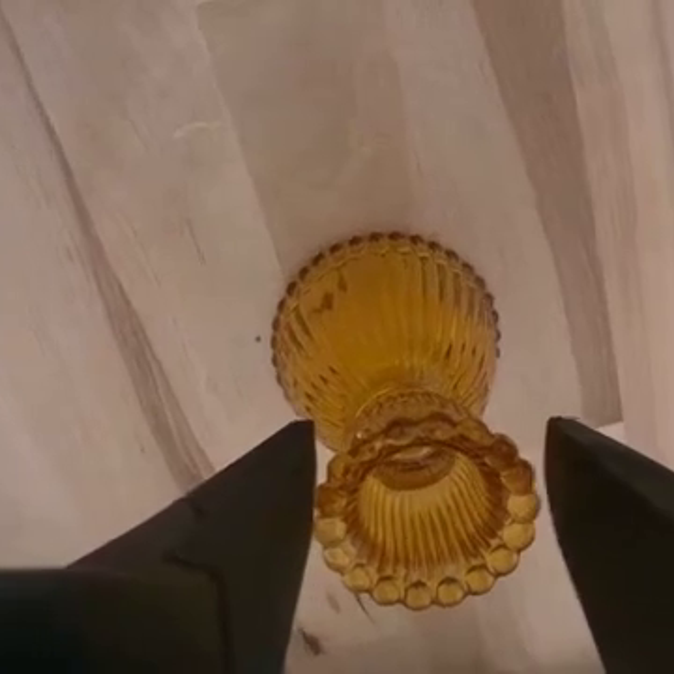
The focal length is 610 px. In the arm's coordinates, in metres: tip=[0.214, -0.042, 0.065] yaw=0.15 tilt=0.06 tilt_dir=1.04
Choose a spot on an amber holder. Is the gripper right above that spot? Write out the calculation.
Amber holder: pixel (386, 336)
Where the gripper would land: (435, 443)
Offset right in the picture ≈ -0.006 m
Offset up in the picture ≈ 0.006 m
Picture right, in the arm's axes = (cos(yaw), sin(yaw)) = (cos(0.15), sin(0.15)) = (0.989, 0.149)
Picture up, in the arm's axes = (-sin(yaw), cos(yaw)) = (-0.149, 0.989)
Move = offset right × picture right + offset up × picture up = -0.006 × (0.989, 0.149) + 0.006 × (-0.149, 0.989) = (-0.007, 0.005) m
New position = tip + move = (0.214, -0.042) + (-0.007, 0.005) = (0.207, -0.037) m
Length of the move = √((-0.007)² + 0.005²) = 0.009 m
Lined up (within 0.02 m)? 0.009 < 0.02, so yes
